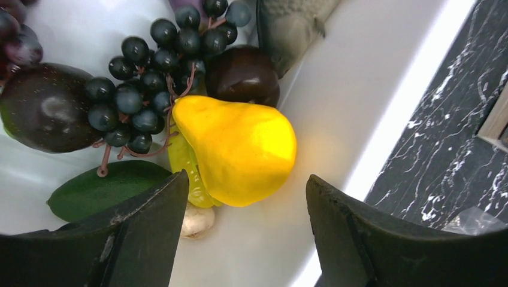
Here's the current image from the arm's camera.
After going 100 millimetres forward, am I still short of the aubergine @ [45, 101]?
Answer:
no
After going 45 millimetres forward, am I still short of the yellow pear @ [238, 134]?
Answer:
no
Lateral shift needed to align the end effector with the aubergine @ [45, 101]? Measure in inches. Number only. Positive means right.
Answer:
-4.9
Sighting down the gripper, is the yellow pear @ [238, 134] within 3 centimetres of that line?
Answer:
yes
